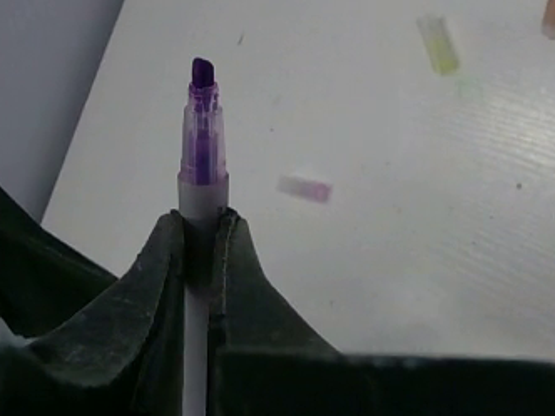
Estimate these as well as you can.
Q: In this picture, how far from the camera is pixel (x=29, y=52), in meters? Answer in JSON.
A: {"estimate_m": 0.684}
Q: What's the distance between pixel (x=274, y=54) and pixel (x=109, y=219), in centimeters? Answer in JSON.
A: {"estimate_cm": 24.8}
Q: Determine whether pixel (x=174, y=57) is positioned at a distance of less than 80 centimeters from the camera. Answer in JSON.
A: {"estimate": true}
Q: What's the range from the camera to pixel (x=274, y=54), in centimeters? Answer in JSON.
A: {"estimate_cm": 52.0}
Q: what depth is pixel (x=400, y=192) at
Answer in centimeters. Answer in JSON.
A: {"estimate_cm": 42.1}
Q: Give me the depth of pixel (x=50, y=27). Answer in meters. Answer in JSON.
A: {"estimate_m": 0.688}
